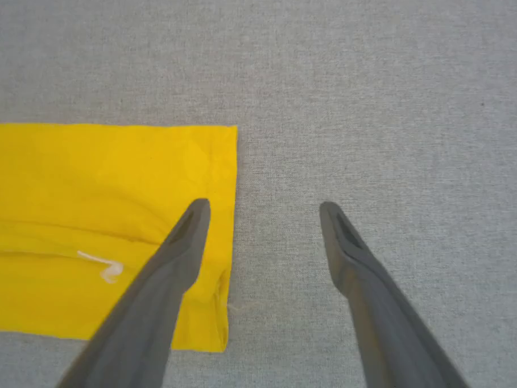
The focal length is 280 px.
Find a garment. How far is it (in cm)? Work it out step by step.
Position in the image: (28, 201)
Edges: (61, 336), (63, 125)
Size in the image = √((63 - 61)² + (336 - 125)²) = 211 px
Actual size ≈ 13.5 cm
Depth = focal length · actual size / size in the image = 280 · 13.5 / 211 = 17.9 cm
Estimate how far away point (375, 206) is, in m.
0.178
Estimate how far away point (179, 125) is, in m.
0.186
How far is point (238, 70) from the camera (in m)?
0.194
